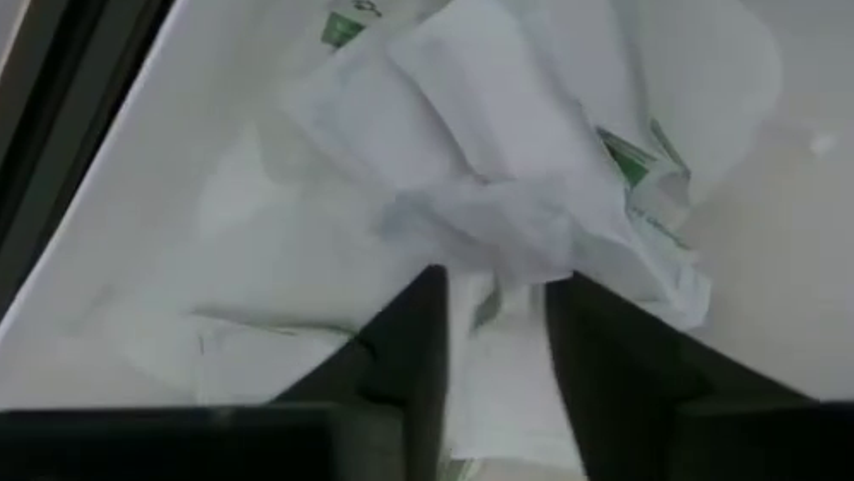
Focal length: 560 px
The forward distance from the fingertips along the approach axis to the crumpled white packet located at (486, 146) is 12 millimeters.
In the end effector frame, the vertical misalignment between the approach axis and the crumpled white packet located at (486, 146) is 25 millimeters up.
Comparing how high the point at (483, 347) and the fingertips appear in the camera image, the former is lower.
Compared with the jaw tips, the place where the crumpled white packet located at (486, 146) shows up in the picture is higher.
